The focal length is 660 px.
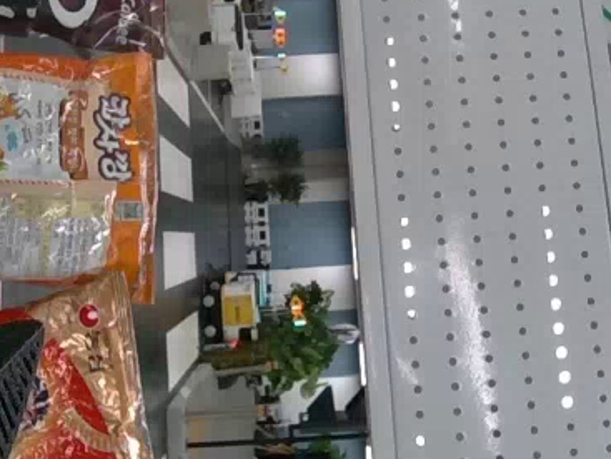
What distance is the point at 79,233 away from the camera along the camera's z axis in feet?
1.355

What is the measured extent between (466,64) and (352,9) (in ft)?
0.296

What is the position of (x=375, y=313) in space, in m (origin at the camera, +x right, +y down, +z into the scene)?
(0.046, 0.055, 0.446)

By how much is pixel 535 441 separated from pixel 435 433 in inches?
2.57

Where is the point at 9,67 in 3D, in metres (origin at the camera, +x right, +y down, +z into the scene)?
(-0.182, -0.100, 0.391)

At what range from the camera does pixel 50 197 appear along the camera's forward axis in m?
0.401

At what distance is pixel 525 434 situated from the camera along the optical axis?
44.3 cm

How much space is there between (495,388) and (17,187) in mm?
329

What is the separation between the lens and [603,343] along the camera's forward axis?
1.473 ft

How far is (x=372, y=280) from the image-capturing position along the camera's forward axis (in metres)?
0.447

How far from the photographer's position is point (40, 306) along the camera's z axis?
413mm

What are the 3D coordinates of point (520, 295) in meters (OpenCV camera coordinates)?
(0.144, 0.043, 0.449)

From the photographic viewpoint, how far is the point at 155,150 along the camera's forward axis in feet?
1.485

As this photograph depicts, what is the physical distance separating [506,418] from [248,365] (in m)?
6.575

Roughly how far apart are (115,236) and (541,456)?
1.023 feet

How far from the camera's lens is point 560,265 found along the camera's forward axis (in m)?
0.451

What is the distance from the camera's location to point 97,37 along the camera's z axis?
442 millimetres

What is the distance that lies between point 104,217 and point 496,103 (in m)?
0.278
